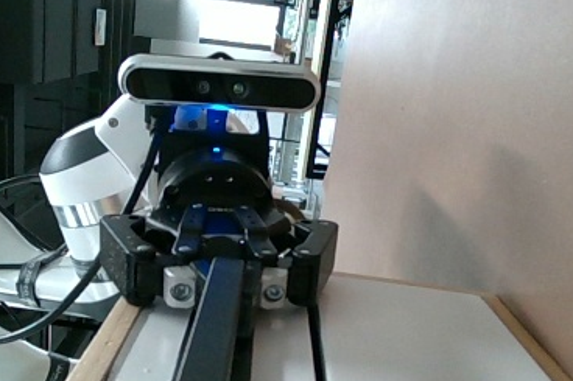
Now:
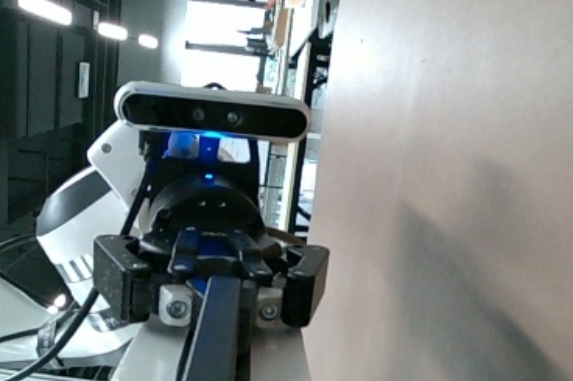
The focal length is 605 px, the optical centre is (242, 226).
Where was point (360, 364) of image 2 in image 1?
[387, 243]
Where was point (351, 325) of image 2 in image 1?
[377, 211]
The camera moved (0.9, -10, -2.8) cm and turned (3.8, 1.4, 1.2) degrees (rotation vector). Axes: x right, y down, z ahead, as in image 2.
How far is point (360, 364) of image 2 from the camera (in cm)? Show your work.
In image 1: (387, 243)
Lens distortion: small
Corrected for the turn = (387, 243) rotated by (-3.8, -1.4, -1.2) degrees = (373, 280)
Disparity in y = 280 − 364 = -84 px
Pixels from centre = 280 − 226 = 54 px
Depth = (focal length × move down − pixels from centre × move ahead) ÷ disparity = (605 × (-10) − 54 × (-2.8)) ÷ (-84) = (-6050 − (-151.2)) ÷ (-84) = -5898.8 ÷ (-84) = 70.2 cm
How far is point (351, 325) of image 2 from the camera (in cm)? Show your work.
In image 1: (377, 211)
Lens distortion: small
Corrected for the turn = (377, 211) rotated by (-3.8, -1.4, -1.2) degrees = (362, 248)
Disparity in y = 248 − 325 = -77 px
Pixels from centre = 248 − 226 = 22 px
Depth = (focal length × move down − pixels from centre × move ahead) ÷ disparity = (605 × (-10) − 22 × (-2.8)) ÷ (-77) = (-6050 − (-61.6)) ÷ (-77) = -5988.4 ÷ (-77) = 77.8 cm
